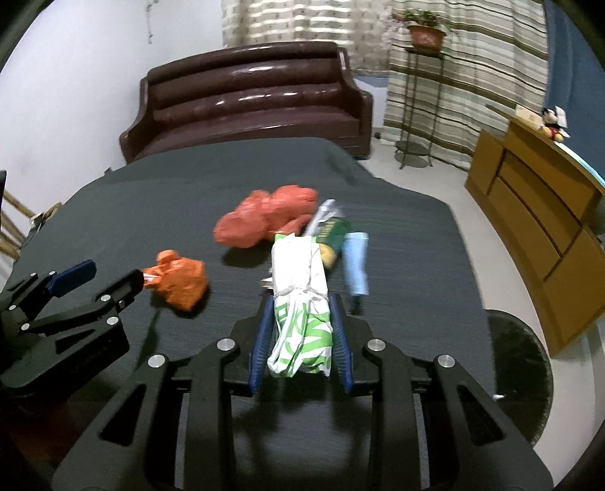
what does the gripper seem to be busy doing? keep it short picking up crumpled wrappers
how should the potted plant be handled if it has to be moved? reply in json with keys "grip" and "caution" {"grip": "hold the pot, not the leaves", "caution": "keep it upright so soil doesn't spill"}
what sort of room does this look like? a living room
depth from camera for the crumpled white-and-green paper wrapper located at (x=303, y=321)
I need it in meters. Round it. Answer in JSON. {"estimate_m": 0.10}
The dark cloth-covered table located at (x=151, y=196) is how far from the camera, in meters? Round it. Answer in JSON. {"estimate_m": 0.31}
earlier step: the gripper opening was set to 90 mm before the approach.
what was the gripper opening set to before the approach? 90 mm
